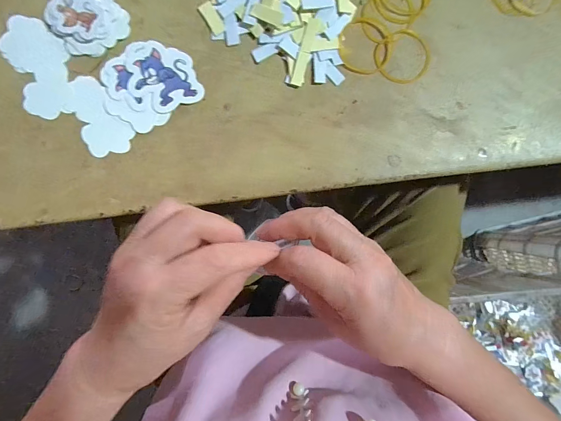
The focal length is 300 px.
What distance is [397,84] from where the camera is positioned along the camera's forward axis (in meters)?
0.271

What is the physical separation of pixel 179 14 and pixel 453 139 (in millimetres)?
265

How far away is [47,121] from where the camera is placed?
248 millimetres

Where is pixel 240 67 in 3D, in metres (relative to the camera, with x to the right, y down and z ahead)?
(-0.035, -0.125, 0.262)

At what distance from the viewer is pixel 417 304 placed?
0.684ft

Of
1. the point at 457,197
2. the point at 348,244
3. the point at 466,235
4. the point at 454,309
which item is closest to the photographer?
the point at 348,244

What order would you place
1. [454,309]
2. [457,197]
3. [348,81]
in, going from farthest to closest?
[454,309]
[457,197]
[348,81]

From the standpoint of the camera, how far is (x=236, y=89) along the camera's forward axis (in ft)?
0.859

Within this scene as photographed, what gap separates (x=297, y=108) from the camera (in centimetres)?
26.4

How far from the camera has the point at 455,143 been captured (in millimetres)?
273

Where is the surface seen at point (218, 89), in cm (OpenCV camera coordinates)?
(-5.4, -10.5, 26.0)

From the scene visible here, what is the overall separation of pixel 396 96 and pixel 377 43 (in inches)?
1.94

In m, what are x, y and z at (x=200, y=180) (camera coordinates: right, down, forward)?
(-0.069, -0.026, 0.258)

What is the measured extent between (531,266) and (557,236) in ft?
0.319

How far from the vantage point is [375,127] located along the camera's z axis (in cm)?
27.0

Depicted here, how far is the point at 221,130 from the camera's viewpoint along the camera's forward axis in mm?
259

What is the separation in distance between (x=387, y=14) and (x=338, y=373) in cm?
32.4

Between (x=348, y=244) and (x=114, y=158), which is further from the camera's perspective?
(x=114, y=158)

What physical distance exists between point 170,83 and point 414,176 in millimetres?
229

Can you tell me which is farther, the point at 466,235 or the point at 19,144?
the point at 466,235

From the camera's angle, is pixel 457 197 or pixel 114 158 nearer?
pixel 114 158

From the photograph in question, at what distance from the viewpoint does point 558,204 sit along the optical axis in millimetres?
1000

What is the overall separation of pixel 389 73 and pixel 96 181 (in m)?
0.273
